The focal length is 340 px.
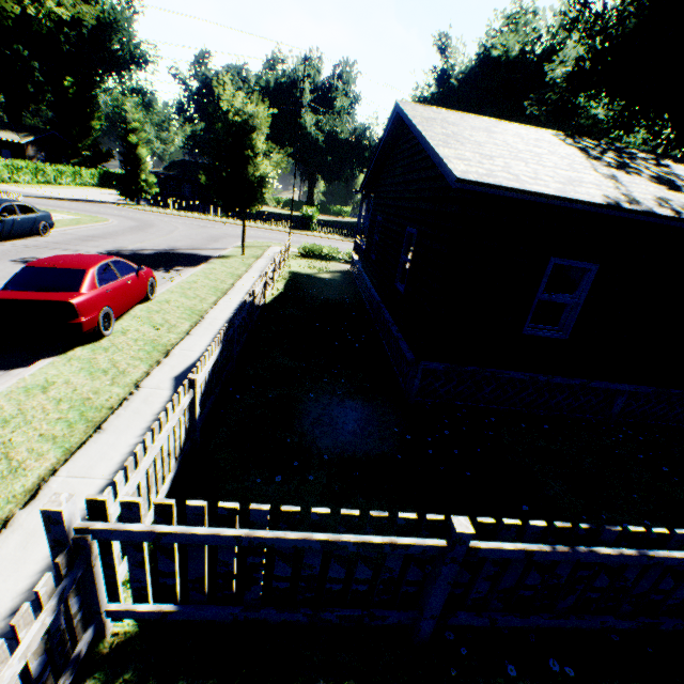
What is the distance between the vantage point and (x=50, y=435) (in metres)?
5.07

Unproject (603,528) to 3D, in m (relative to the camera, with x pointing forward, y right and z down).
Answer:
(3.09, 2.36, 1.68)

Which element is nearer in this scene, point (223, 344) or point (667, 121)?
point (223, 344)

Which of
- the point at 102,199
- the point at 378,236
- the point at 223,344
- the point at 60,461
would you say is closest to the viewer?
the point at 60,461

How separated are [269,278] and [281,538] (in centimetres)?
1163

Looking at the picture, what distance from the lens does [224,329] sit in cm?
674

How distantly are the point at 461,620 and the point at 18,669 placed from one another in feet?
11.5

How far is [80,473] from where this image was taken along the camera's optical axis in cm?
455

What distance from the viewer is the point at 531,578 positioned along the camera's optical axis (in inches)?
129

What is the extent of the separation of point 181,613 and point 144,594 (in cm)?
37

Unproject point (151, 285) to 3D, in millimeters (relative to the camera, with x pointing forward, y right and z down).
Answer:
(10766, -6005, -1766)

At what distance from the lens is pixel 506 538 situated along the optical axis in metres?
3.03

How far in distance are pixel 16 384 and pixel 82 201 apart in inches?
1393

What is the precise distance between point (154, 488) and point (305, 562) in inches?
86.0

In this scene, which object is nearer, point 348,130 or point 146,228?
point 146,228

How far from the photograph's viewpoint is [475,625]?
3447mm

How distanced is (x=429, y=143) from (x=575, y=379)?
590 cm

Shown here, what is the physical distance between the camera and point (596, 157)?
8.07 m

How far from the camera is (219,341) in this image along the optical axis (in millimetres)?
6414

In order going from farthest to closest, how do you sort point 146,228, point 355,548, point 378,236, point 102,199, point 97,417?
point 102,199, point 146,228, point 378,236, point 97,417, point 355,548

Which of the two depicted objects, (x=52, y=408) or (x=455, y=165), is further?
(x=52, y=408)

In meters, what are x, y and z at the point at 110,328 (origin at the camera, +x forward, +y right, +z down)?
(8.28, -5.60, -0.32)

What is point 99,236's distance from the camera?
62.6ft
